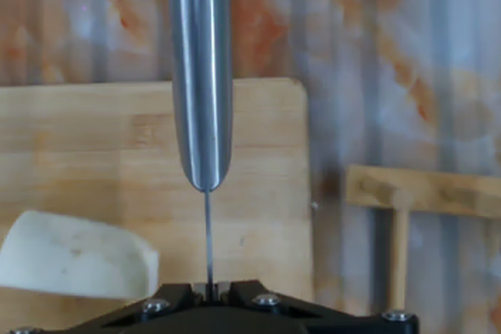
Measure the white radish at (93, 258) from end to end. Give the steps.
Actual size ≈ 8.2 cm
Edges: (2, 247), (158, 267)
Size in pixels = √((158 - 2)² + (267 - 247)²) = 157 px
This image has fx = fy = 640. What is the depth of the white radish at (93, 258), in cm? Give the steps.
Distance = focal length · actual size / size in pixels = 640 · 8.2 / 157 = 33.4 cm
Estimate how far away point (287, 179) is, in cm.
35.4
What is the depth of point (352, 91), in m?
0.37
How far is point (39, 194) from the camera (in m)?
0.36
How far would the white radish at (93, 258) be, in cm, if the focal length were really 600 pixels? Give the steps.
Distance = focal length · actual size / size in pixels = 600 · 8.2 / 157 = 31.3 cm
